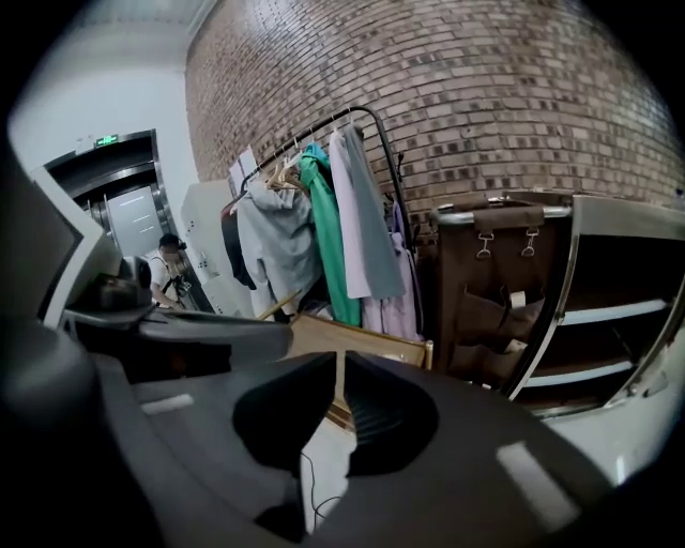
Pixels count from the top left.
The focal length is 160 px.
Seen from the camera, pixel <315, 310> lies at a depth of 1248 millimetres.
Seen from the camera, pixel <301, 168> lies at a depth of 474 millimetres.
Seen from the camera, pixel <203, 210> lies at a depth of 1226 millimetres.
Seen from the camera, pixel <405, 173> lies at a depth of 691 millimetres.
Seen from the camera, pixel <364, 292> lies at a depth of 536 millimetres.
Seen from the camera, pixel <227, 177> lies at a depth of 1333 millimetres.
